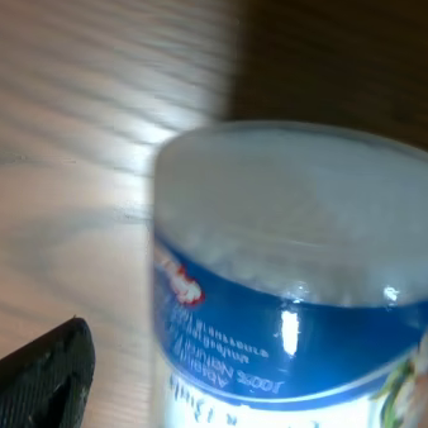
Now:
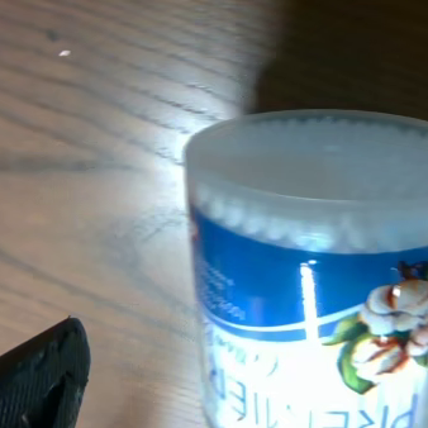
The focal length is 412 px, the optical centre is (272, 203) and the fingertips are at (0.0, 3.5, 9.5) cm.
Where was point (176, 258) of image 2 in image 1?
[97, 262]
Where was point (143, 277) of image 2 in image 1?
[59, 283]
